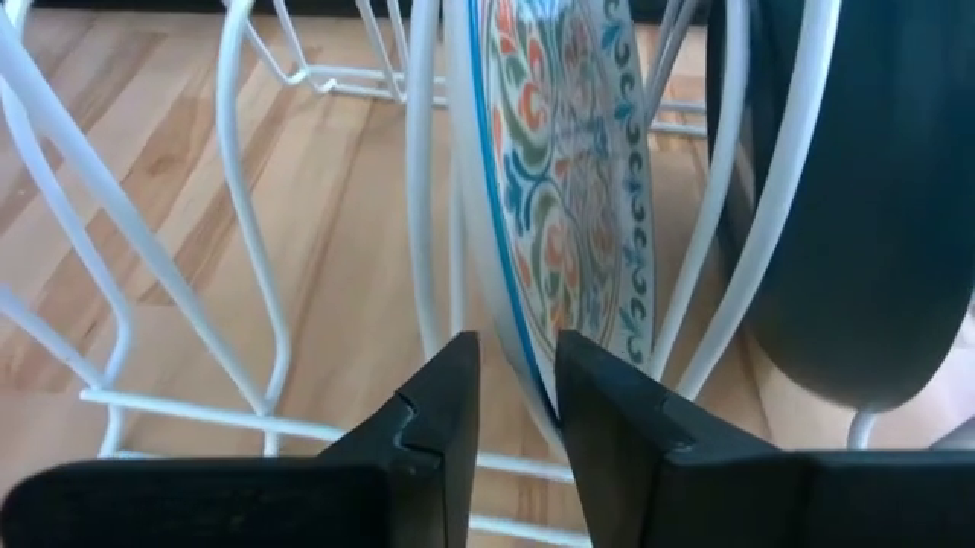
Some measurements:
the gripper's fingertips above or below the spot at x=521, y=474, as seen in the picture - above
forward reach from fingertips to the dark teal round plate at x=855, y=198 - 1.3 cm
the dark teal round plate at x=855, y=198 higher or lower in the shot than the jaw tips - higher
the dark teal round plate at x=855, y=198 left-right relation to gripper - right
